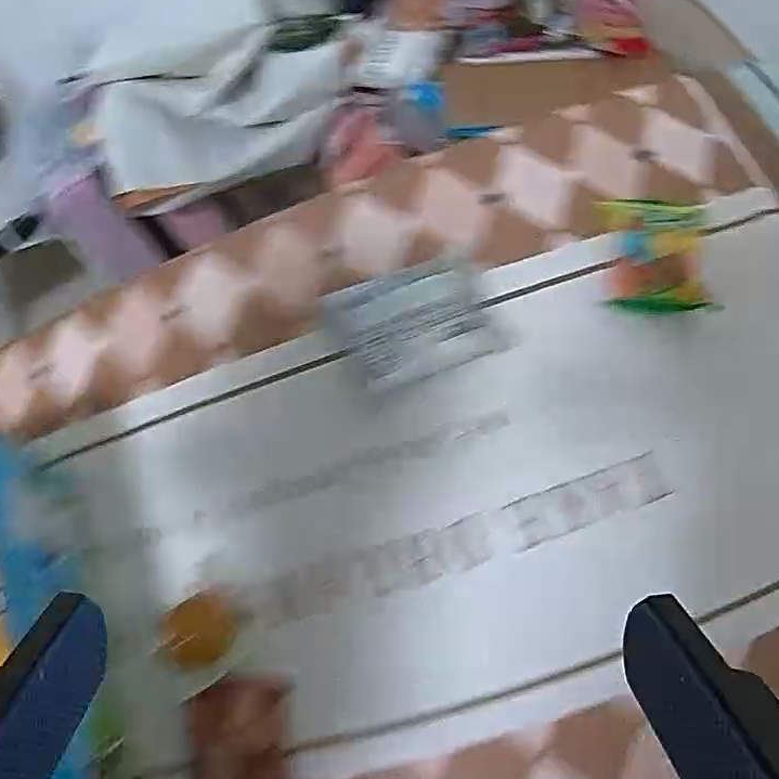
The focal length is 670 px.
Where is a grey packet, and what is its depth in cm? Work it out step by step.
Pixel: (416, 324)
Opposite edges: (344, 348), (485, 298)
Size in the image = sqrt((485 - 344)^2 + (348 - 298)^2) = 150 px
Real size: about 9.1 cm
Distance from the camera = focal length * real size / size in the image = 670 * 9.1 / 150 = 40.6 cm
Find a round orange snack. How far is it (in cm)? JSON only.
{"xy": [198, 626], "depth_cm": 36.0}
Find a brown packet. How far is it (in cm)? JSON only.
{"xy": [243, 734], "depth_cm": 33.6}
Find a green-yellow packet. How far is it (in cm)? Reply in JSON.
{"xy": [660, 258], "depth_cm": 37.3}
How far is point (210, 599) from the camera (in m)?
0.37
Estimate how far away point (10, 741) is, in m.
0.07
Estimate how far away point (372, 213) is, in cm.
43.8
